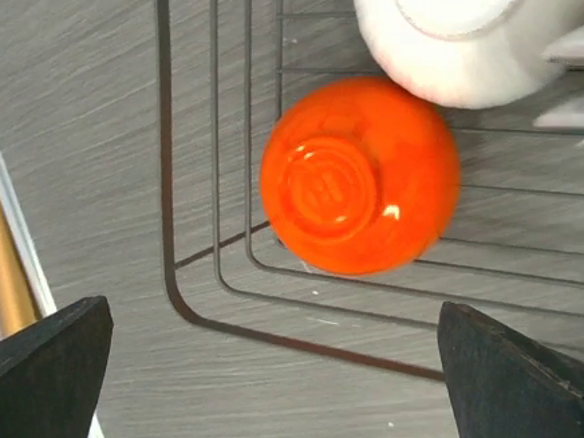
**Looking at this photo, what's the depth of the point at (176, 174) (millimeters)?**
413

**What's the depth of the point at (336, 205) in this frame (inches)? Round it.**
11

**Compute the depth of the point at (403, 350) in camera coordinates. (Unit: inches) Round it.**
15

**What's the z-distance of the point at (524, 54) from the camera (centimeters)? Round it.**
24

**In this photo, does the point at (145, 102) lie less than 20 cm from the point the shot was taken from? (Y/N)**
N.

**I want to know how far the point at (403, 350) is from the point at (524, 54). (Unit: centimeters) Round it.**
20

